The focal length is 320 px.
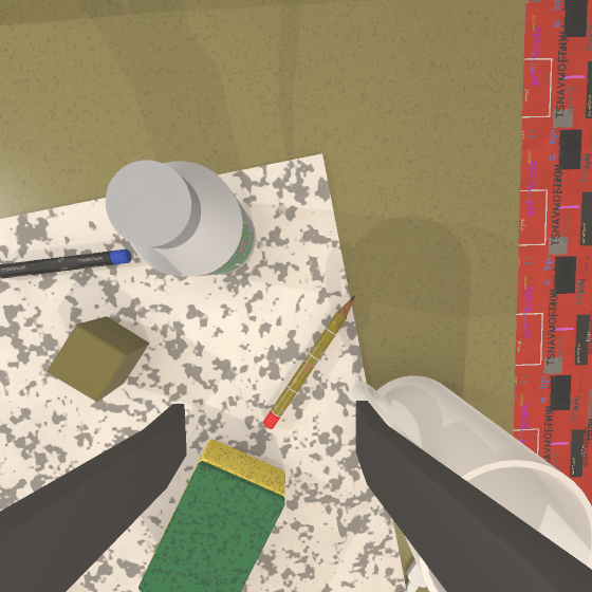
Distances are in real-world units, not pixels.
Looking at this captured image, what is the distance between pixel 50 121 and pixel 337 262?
8.87 inches

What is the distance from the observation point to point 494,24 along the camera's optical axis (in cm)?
22.8

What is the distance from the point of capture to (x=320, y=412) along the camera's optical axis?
24.5 centimetres

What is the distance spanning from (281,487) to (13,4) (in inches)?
14.92

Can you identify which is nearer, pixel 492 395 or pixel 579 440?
pixel 492 395

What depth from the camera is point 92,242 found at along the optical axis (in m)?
0.230

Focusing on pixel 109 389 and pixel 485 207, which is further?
pixel 485 207

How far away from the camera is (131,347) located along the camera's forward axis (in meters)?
0.214

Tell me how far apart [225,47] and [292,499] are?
0.337m

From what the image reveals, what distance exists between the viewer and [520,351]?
1049 mm

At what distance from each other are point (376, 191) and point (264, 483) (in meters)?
0.222

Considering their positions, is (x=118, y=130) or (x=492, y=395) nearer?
(x=118, y=130)

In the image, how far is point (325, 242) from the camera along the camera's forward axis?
0.235 metres

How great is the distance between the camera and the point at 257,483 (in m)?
0.219

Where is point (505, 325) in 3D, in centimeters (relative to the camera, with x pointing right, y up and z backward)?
(16.1, -2.2, -24.7)

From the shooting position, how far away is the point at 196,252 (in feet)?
0.451

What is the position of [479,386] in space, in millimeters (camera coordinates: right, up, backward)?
(143, -70, -250)
